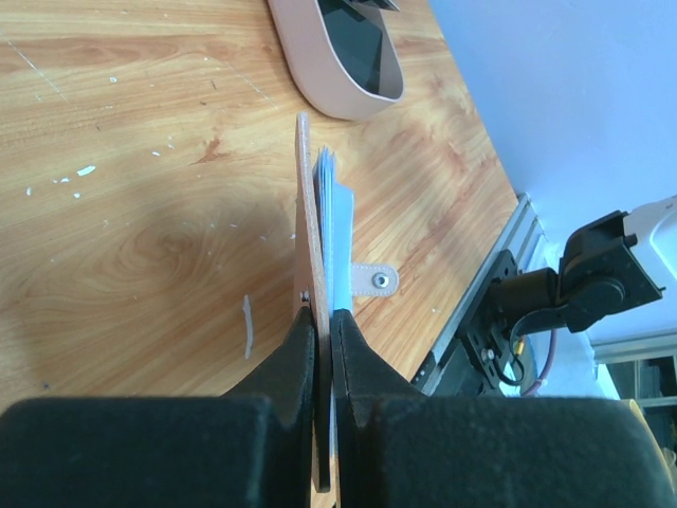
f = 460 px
The z-distance from the camera to point (319, 298) is 120 mm.
The distance between the lens and point (246, 283) is 249 mm.
Seen from the camera, point (399, 212) lies at a depth of 400 mm.
